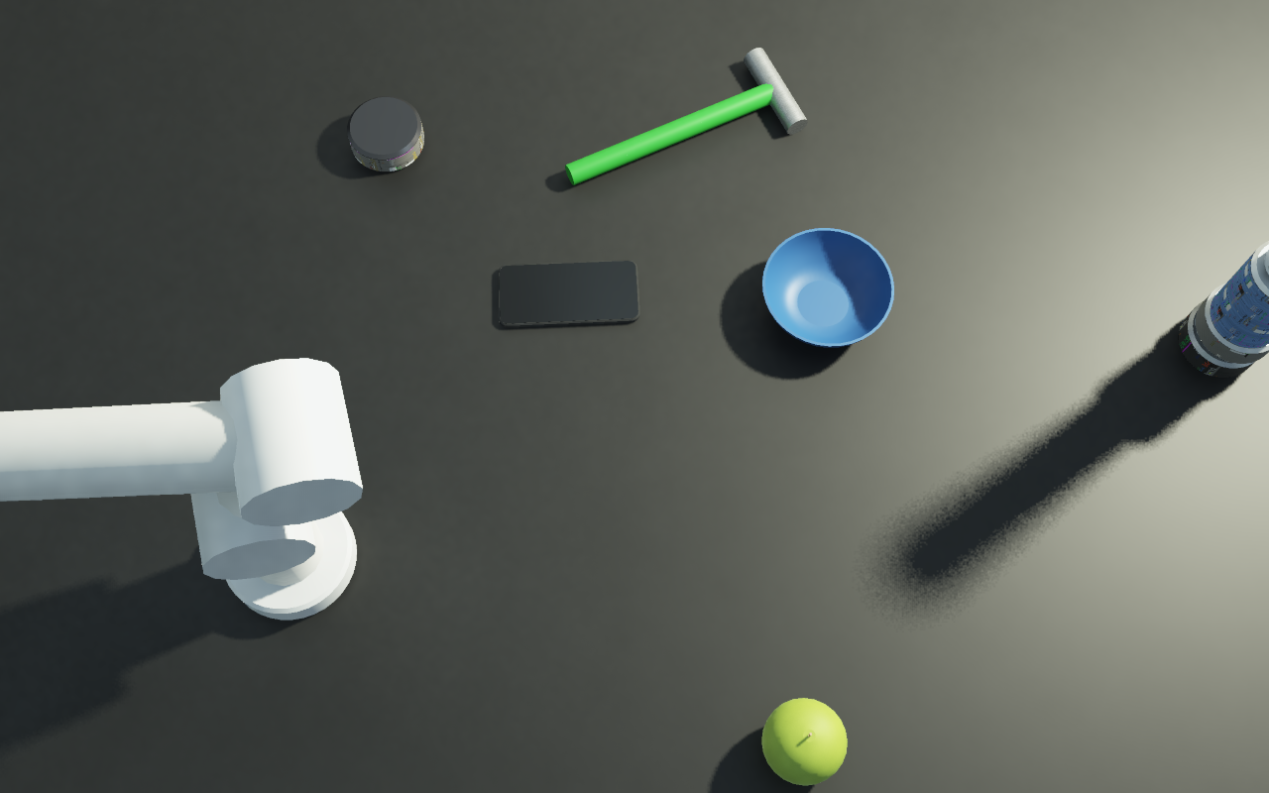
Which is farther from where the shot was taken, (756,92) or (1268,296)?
(756,92)

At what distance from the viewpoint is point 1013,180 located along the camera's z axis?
63.34 inches

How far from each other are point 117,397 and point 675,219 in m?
0.642

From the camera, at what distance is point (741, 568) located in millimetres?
1431

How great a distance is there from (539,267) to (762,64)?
1.195 ft

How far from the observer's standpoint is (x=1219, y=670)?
4.585 ft

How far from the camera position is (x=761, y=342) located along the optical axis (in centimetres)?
152.8

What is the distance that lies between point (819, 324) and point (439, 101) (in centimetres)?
52.1

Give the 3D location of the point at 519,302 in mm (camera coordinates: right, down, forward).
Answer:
(-127, -103, 1533)

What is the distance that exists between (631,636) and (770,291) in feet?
1.332

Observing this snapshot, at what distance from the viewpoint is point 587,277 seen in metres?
1.546

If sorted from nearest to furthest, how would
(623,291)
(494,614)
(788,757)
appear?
(788,757), (494,614), (623,291)

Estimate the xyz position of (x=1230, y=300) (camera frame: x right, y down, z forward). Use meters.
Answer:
(0.607, -0.097, 1.416)

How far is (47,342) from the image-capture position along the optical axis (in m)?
1.518

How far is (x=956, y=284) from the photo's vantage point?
1557 mm

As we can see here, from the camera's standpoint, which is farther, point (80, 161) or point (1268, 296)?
point (80, 161)

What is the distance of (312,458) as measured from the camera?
1110mm
